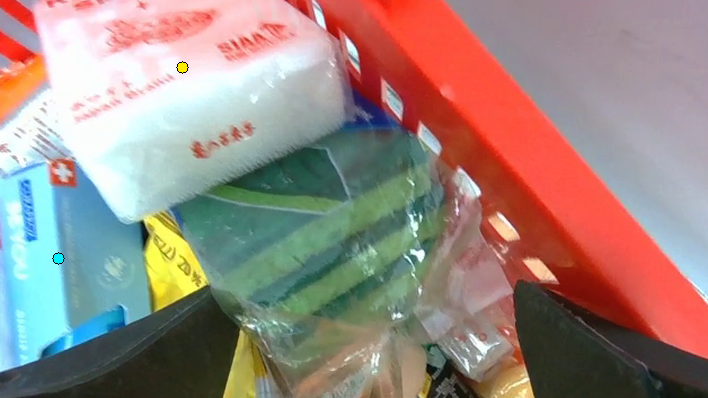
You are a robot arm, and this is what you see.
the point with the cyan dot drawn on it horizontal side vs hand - Left.
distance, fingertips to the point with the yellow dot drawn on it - 3.1 in.
